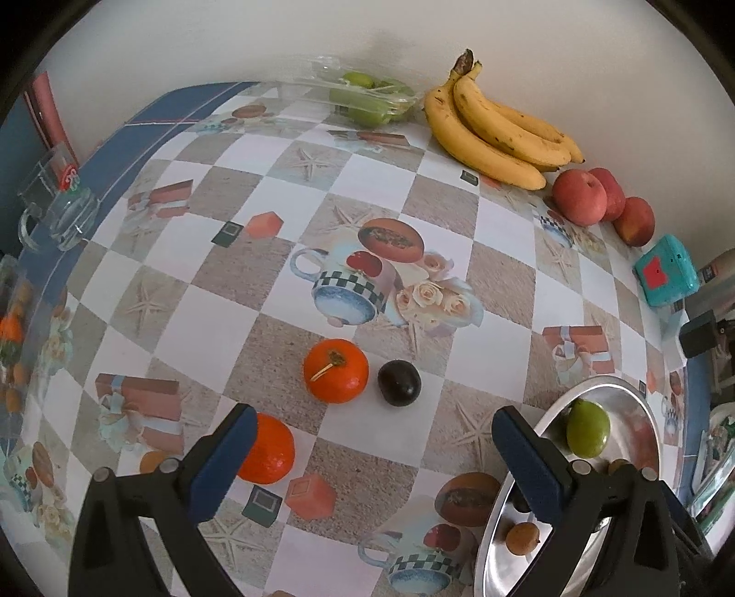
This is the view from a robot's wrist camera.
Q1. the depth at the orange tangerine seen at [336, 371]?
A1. Estimated at 5.7 inches.

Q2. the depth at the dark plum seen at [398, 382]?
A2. Estimated at 6.2 inches.

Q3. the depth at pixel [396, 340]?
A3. Estimated at 7.5 inches.

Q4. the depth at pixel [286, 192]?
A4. Estimated at 8.9 inches.

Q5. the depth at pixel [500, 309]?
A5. Estimated at 8.2 inches.

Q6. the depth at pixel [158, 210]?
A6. Estimated at 8.1 inches.

